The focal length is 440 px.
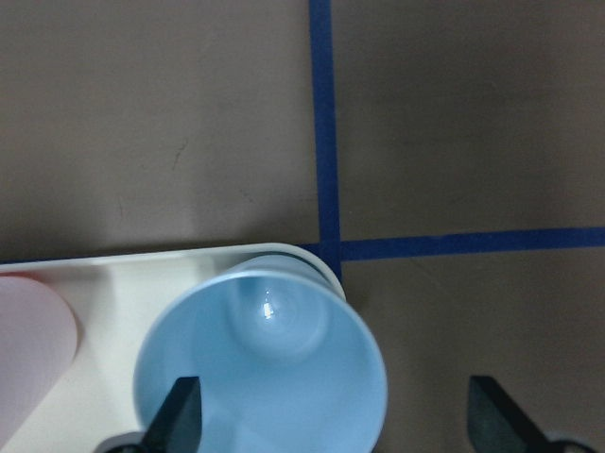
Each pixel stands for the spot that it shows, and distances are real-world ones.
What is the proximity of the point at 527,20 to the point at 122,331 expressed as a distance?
242 millimetres

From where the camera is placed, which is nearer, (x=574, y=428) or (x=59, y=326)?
(x=59, y=326)

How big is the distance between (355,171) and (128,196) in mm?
109

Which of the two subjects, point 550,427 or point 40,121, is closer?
point 40,121

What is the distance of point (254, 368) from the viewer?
0.207 metres

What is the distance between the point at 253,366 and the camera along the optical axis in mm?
208

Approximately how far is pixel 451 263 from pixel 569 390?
0.092m

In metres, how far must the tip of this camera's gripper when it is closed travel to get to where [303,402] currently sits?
0.030

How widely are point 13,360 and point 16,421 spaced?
0.075ft

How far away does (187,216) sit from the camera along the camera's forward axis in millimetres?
210

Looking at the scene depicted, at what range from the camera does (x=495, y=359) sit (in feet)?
0.724

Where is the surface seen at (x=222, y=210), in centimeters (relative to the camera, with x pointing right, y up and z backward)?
(-3.9, 0.8, -21.0)

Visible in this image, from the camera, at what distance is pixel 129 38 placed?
0.656ft

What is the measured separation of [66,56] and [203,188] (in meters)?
0.086

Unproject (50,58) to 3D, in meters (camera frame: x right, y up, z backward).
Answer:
(-0.117, 0.079, -0.201)

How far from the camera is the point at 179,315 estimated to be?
0.526 ft

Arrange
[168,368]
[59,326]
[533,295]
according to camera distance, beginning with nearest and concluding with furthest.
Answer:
[168,368], [59,326], [533,295]

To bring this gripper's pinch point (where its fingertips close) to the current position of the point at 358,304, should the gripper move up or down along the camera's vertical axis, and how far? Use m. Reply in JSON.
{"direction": "up", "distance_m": 0.020}

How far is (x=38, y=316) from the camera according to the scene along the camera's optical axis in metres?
0.183

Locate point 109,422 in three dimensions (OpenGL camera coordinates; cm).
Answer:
(-9.9, -9.8, -22.1)

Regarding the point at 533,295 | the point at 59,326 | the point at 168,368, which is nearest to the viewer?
the point at 168,368

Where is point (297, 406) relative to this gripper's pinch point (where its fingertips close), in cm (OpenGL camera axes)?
(-1.6, -1.7, -2.2)

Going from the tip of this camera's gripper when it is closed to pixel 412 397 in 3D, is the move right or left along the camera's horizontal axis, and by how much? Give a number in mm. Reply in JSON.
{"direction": "right", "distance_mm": 42}

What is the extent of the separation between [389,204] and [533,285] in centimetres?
8.2

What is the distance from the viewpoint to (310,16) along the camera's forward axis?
0.200m

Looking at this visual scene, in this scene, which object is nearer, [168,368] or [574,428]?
[168,368]

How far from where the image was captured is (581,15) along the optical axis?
0.201 m
